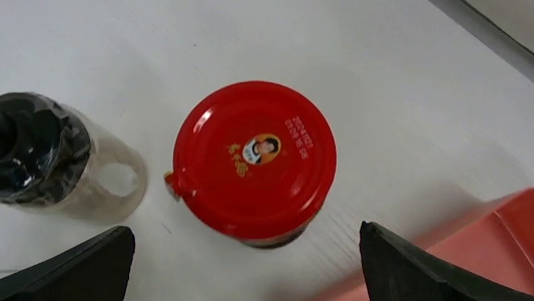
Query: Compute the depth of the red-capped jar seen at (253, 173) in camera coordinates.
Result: Around 15.7 cm
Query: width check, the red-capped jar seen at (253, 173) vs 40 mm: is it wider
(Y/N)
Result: Y
